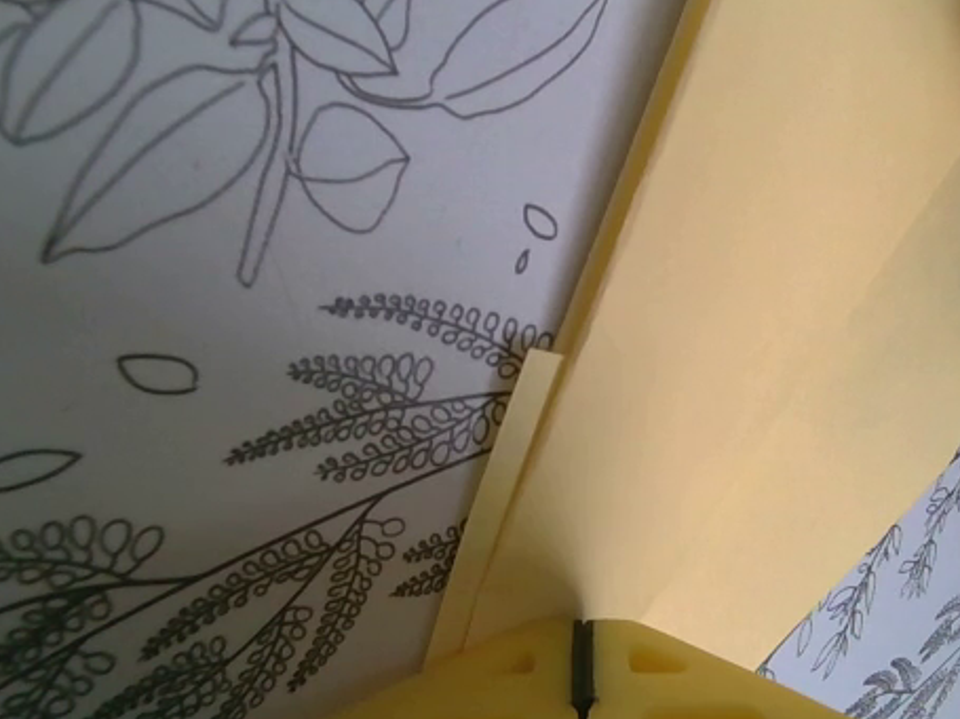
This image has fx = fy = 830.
offset from gripper axis to the paper at (826, 106) (metres; positive means left and down) = -0.028, -0.057
